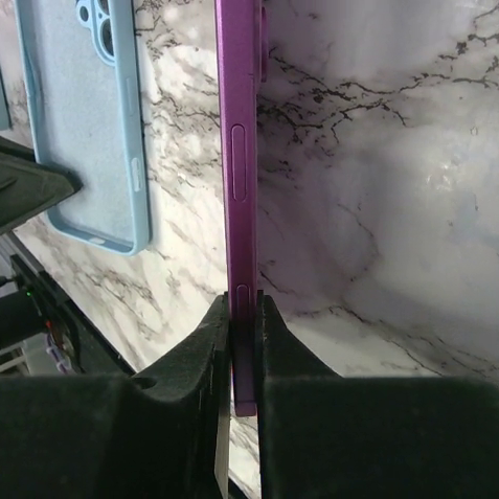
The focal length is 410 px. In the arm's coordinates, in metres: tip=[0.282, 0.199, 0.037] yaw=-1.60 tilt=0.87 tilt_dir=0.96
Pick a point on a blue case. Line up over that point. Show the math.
Blue case: at (84, 98)
Where the gripper would land: (296, 278)
Error right in the picture ≈ -0.153 m
Error up in the picture ≈ 0.062 m
Picture right, in the arm's axes = (cos(yaw), sin(yaw)) = (cos(-1.60), sin(-1.60)) = (-0.029, -1.000)
Picture up, in the arm's axes = (-sin(yaw), cos(yaw)) = (1.000, -0.029)
Move = error right × picture right + error up × picture up = -0.153 × (-0.029, -1.000) + 0.062 × (1.000, -0.029) = (0.066, 0.151) m
Goal = tip + move = (0.282, 0.199) + (0.066, 0.151) = (0.348, 0.350) m
Distance to move = √(0.066² + 0.151²) = 0.165 m
Already lined up (within 0.02 m)? 0.165 ≥ 0.02, so no
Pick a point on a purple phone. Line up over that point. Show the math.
Purple phone: at (239, 15)
Where the gripper would land: (296, 278)
Error right in the picture ≈ 0.030 m (measured in the arm's xy plane; from this camera angle, the point appears left of the landing spot)
Error up in the picture ≈ 0.088 m
Picture right, in the arm's axes = (cos(yaw), sin(yaw)) = (cos(-1.60), sin(-1.60)) = (-0.029, -1.000)
Picture up, in the arm's axes = (-sin(yaw), cos(yaw)) = (1.000, -0.029)
Move = error right × picture right + error up × picture up = 0.030 × (-0.029, -1.000) + 0.088 × (1.000, -0.029) = (0.087, -0.033) m
Goal = tip + move = (0.282, 0.199) + (0.087, -0.033) = (0.369, 0.166) m
Distance to move = √(0.087² + (-0.033)²) = 0.093 m
Already lined up (within 0.02 m)? 0.093 ≥ 0.02, so no
